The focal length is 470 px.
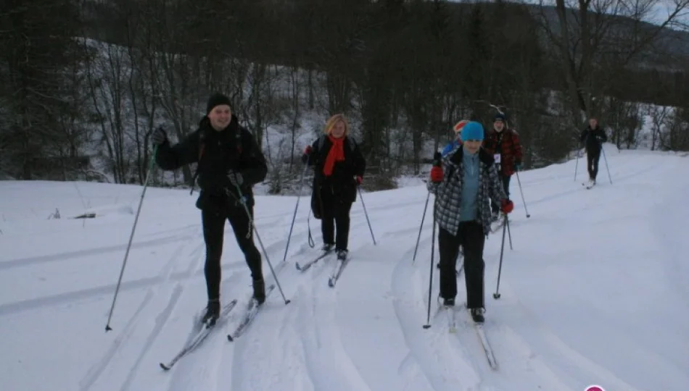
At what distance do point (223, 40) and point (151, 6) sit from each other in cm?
465

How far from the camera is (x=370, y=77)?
33.8 meters

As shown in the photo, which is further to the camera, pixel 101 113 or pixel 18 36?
pixel 101 113

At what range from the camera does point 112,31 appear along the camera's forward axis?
97.7 ft

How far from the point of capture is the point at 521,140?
34344mm

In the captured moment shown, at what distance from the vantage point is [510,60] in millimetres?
36844

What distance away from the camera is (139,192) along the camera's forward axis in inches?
615

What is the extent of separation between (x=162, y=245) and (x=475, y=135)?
195 inches

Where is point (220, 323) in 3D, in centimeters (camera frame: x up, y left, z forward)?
(-116, 112, 424)

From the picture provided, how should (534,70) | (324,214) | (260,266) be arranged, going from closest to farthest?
(260,266)
(324,214)
(534,70)

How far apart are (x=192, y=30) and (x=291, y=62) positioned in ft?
28.7

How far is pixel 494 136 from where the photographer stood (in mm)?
7801

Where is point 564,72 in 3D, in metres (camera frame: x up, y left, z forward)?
(7.09, -12.69, 27.02)

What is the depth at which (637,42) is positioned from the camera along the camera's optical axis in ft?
81.0

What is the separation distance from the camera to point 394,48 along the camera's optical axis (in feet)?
113

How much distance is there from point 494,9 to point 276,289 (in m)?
40.3

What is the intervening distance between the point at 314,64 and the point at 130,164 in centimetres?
1492

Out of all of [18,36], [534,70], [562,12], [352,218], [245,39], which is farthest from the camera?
[534,70]

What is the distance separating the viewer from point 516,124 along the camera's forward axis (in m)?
34.9

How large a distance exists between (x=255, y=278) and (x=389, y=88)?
31.8 m

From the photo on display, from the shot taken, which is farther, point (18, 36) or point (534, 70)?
point (534, 70)

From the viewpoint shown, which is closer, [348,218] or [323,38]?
[348,218]

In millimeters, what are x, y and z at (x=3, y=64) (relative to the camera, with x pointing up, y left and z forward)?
(5609, 14509, 19969)
